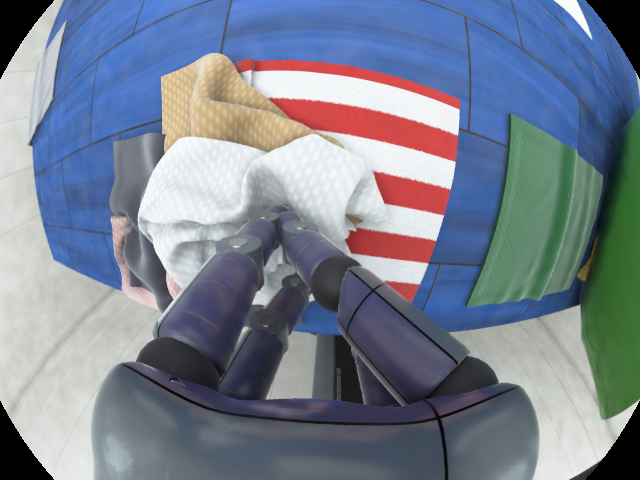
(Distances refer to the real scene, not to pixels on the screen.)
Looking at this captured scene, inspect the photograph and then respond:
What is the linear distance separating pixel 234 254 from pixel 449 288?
22.3 cm

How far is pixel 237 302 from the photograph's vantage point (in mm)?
62

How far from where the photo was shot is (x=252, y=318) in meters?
0.11

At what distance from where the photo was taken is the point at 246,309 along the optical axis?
0.219 feet

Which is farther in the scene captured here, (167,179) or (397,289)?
(397,289)

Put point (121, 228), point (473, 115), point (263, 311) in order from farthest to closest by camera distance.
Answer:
point (121, 228) > point (473, 115) > point (263, 311)

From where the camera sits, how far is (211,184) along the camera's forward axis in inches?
5.21

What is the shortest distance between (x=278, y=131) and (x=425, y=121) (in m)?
0.12

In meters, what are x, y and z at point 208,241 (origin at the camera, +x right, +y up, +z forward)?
(-0.086, -0.001, 0.151)

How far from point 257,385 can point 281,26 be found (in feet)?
0.79

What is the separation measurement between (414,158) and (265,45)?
15.7 centimetres

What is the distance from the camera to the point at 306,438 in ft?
0.06

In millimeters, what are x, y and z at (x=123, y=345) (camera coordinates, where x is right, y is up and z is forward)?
(-1153, -619, 779)

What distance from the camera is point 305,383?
0.84 m

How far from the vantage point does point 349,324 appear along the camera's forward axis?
0.06 m

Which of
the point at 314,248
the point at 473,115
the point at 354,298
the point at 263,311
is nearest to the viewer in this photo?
the point at 354,298

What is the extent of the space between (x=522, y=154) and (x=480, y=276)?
141mm

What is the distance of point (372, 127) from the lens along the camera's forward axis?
5.84 inches

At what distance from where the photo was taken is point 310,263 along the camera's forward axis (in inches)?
3.38

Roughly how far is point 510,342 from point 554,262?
1443 millimetres

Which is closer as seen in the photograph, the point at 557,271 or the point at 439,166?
the point at 439,166

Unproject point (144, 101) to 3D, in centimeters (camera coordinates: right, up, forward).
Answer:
(-18.1, 14.3, 13.6)

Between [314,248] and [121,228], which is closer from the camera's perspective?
[314,248]
